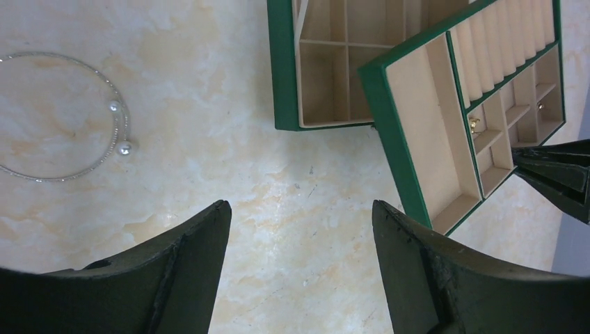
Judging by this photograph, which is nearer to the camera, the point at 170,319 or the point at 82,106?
the point at 170,319

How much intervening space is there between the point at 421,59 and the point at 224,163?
0.694 feet

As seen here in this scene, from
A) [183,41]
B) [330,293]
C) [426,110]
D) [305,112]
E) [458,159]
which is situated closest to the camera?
[426,110]

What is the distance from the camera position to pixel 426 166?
0.24 meters

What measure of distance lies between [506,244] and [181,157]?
0.59 meters

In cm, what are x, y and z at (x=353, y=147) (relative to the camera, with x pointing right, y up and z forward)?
(6.9, 2.5, 38.5)

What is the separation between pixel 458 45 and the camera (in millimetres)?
219

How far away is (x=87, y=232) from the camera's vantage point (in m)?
0.28

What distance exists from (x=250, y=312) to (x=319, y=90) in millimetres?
277

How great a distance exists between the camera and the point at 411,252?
9.6 centimetres

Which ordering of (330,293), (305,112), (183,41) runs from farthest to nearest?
1. (330,293)
2. (305,112)
3. (183,41)

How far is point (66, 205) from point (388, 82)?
292 mm

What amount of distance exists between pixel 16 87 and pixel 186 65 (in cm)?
13.4

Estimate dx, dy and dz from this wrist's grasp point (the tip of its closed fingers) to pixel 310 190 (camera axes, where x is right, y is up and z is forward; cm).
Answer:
(1.3, -0.9, 22.0)

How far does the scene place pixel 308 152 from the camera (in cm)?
36.0

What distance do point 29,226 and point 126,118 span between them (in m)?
0.12

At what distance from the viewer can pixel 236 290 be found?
349 millimetres

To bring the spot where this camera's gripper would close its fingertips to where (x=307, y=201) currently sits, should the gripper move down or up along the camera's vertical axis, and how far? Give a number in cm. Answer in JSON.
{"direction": "down", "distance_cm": 2.3}

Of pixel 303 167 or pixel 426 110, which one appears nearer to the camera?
pixel 426 110

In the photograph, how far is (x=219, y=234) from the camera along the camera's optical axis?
129 millimetres

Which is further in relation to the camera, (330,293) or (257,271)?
(330,293)

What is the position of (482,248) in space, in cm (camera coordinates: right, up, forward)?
(32.4, -14.5, 52.9)

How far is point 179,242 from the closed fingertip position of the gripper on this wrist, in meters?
0.07

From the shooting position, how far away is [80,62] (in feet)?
0.84

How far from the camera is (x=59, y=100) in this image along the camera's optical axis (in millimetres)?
255

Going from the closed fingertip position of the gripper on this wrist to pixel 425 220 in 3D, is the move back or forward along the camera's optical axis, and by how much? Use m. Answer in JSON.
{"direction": "forward", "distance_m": 0.080}

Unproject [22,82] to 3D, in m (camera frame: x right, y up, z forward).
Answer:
(-0.227, 0.069, 0.243)
